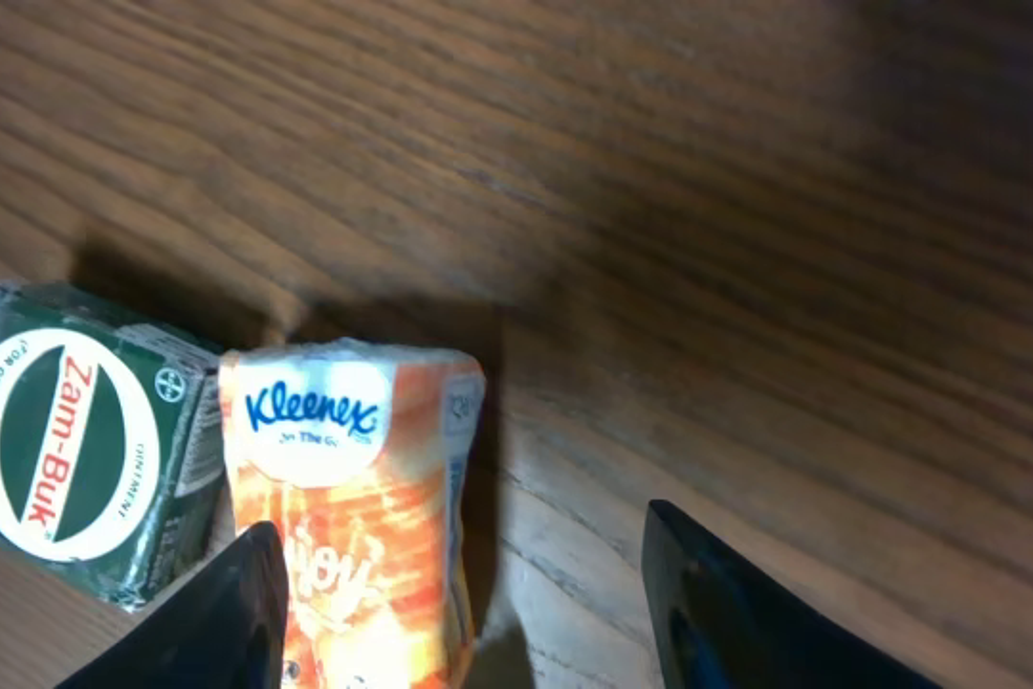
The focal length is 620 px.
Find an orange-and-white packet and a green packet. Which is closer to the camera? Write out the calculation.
Orange-and-white packet: pixel (349, 412), depth: about 12.3 cm
Green packet: pixel (85, 471), depth: about 14.6 cm
Compare the depths: 12.3 < 14.6
Answer: orange-and-white packet
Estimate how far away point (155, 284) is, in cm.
16.6
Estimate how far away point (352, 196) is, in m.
0.15
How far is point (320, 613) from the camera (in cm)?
12.4
